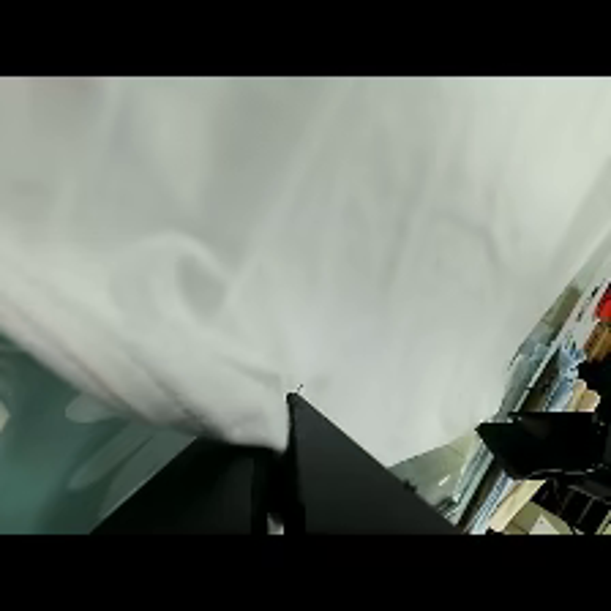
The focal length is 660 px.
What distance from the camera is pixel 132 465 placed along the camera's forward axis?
208 millimetres

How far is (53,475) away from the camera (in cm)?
18.0

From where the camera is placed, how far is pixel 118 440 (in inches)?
7.72

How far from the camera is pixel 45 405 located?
6.47 inches

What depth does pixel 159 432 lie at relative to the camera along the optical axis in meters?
0.211

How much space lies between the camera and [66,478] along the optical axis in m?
0.185

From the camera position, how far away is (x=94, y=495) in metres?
0.199

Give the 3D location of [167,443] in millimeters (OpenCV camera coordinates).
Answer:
(-39, 42, 218)

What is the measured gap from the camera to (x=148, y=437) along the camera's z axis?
0.208 m

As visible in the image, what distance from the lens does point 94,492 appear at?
0.199 m
